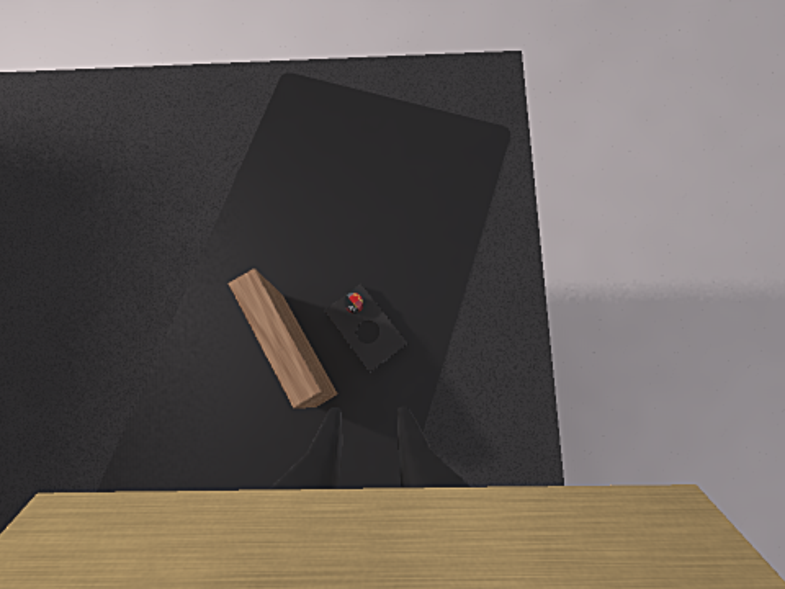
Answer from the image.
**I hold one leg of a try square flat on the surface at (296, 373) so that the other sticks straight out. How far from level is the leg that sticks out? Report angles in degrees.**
90°.

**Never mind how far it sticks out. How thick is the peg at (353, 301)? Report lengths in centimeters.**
2 centimeters.

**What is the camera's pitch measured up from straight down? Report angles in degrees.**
14°.

